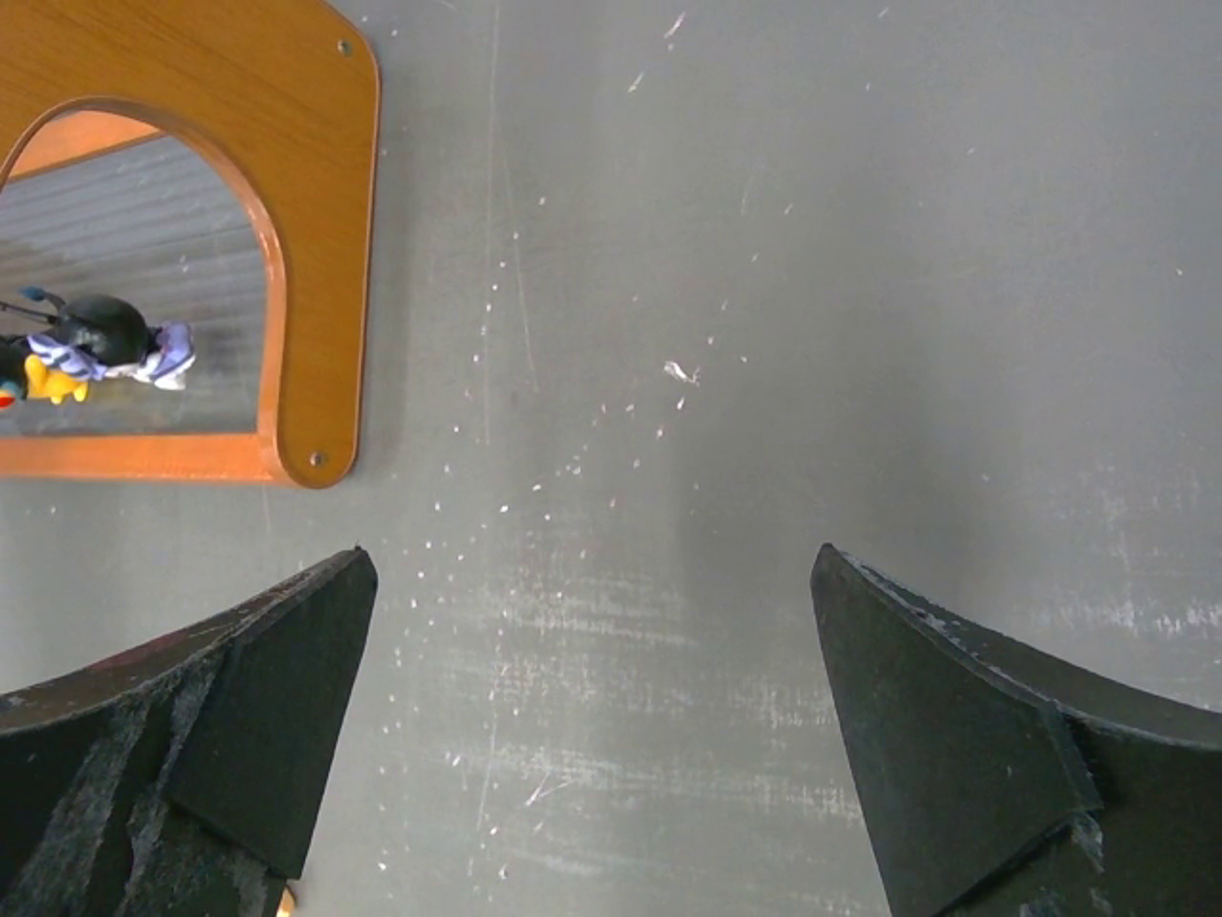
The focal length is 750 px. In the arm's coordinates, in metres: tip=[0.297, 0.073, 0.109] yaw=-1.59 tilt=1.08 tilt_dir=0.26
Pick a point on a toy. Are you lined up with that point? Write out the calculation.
Toy: at (100, 339)
Spot straight below the gripper: (737, 568)
Offset right in the picture ≈ -0.237 m
Offset up in the picture ≈ 0.089 m
Picture right, in the arm's axes = (cos(yaw), sin(yaw)) = (cos(-1.59), sin(-1.59)) = (-0.019, -1.000)
Picture up, in the arm's axes = (-sin(yaw), cos(yaw)) = (1.000, -0.019)
Move = offset right × picture right + offset up × picture up = -0.237 × (-0.019, -1.000) + 0.089 × (1.000, -0.019) = (0.094, 0.235) m
New position = tip + move = (0.297, 0.073) + (0.094, 0.235) = (0.391, 0.308) m
Distance to move = √(0.094² + 0.235²) = 0.253 m
Lined up (within 0.02 m)? 0.253 ≥ 0.02, so no
